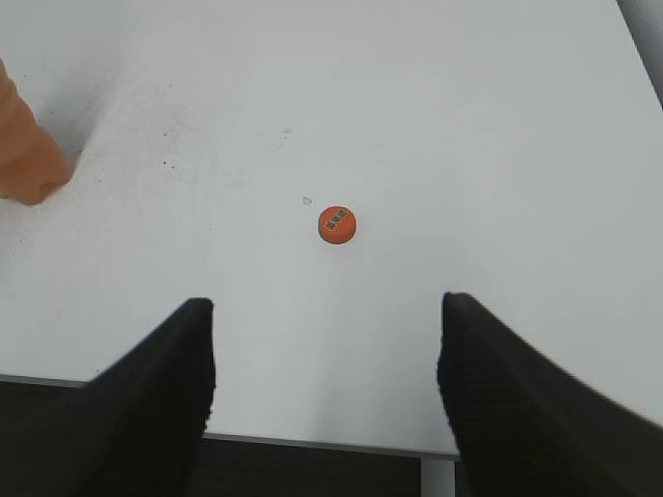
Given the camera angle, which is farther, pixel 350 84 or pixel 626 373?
pixel 350 84

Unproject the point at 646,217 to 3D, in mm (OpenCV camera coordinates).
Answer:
(243, -9, 398)

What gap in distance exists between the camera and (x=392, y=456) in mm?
330

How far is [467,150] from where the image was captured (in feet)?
1.453

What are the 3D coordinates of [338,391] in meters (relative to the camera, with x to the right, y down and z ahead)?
(0.003, 0.104, 0.325)

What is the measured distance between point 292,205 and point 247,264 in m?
0.064

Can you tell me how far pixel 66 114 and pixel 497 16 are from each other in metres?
0.449

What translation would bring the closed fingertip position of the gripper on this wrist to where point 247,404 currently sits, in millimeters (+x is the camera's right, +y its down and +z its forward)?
(-54, 85, 200)

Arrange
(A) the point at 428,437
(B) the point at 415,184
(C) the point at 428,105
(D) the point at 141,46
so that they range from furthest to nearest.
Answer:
(D) the point at 141,46, (C) the point at 428,105, (B) the point at 415,184, (A) the point at 428,437

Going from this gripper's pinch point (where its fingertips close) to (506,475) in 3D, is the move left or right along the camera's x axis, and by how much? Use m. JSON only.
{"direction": "right", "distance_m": 0.029}

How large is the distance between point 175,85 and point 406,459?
391 millimetres

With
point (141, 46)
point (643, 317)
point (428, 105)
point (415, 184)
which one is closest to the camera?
point (643, 317)

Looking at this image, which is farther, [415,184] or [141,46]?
[141,46]

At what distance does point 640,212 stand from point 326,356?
0.271 metres

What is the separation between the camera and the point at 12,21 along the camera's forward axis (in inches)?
22.19

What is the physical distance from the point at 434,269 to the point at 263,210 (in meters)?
0.142

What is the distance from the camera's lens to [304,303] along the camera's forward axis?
0.361 meters

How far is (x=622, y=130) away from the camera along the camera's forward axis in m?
0.452

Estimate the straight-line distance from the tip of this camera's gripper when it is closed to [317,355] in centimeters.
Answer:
22.6

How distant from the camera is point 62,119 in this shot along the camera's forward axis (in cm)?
47.3

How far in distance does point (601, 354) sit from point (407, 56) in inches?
13.05

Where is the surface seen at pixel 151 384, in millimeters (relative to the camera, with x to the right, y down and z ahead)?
(-29, 25, 83)

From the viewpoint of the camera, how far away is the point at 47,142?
0.405 metres

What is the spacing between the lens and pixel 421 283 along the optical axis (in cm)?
36.9

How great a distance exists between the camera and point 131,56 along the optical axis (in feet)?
1.722

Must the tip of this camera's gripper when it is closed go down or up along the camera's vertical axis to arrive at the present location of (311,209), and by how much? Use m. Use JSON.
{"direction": "up", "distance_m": 0.041}

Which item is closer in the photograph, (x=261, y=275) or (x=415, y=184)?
(x=261, y=275)
